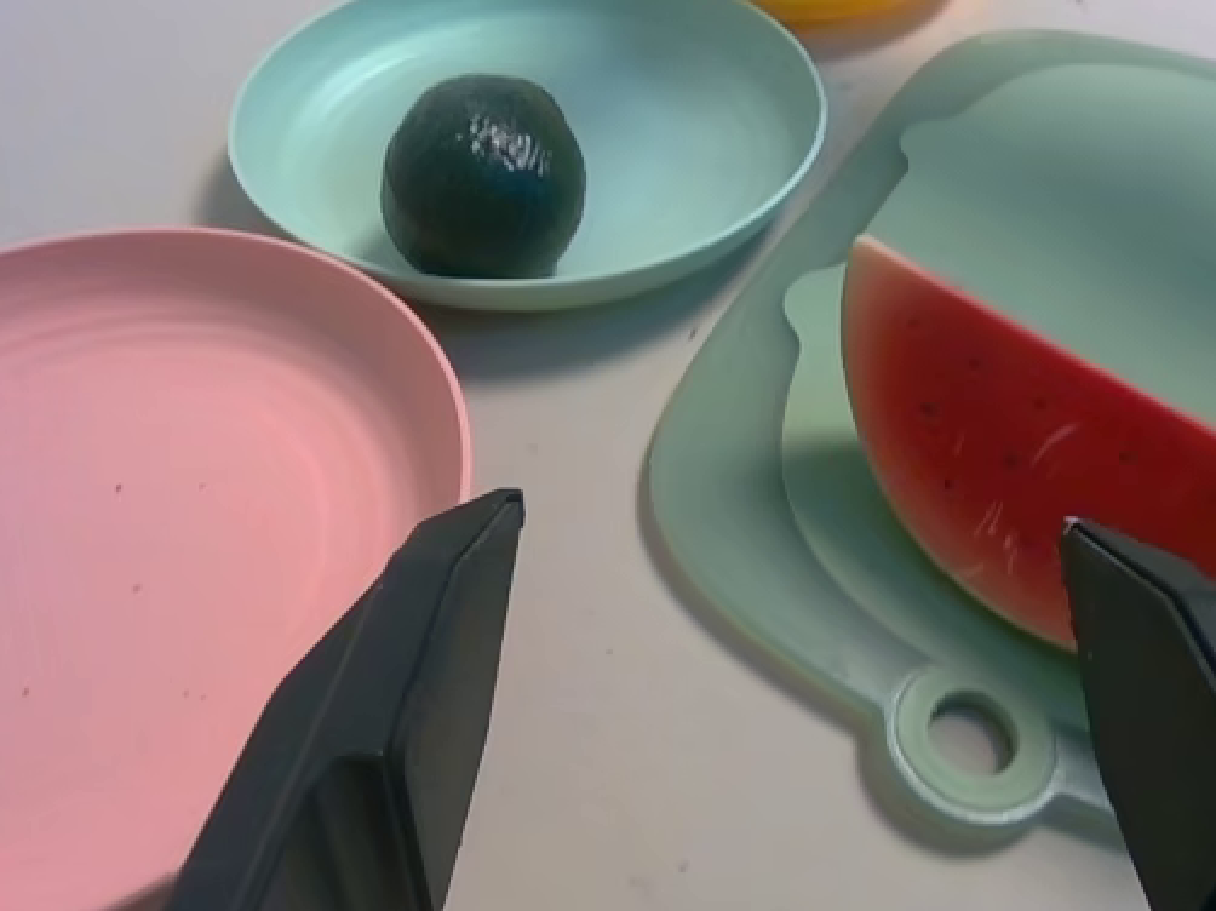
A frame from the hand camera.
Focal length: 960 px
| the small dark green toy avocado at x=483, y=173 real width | 2.2 inches. |
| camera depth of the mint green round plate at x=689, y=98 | 13.9 inches. |
